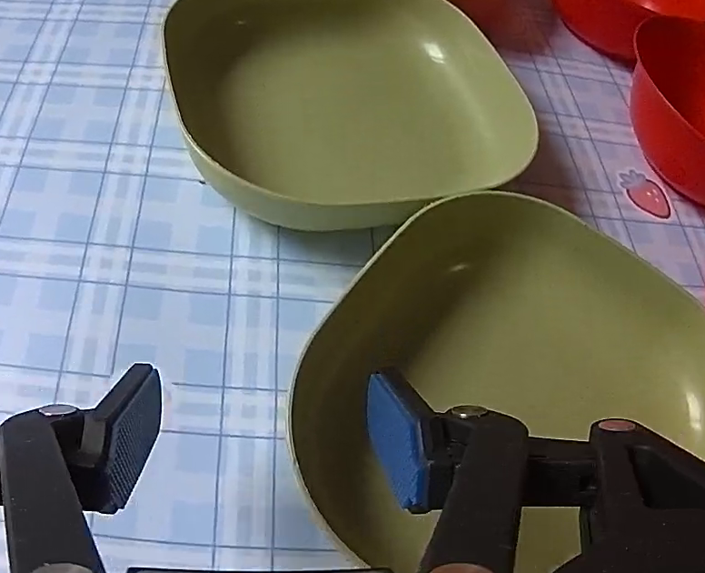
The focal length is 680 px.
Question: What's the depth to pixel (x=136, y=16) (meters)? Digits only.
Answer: 0.296

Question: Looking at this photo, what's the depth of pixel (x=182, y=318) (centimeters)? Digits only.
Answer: 21.2

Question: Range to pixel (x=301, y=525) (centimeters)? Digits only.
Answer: 18.2

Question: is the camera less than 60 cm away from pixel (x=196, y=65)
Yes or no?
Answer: yes

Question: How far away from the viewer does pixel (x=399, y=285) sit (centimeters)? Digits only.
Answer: 21.3

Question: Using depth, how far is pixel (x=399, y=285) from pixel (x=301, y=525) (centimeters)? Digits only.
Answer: 7.9

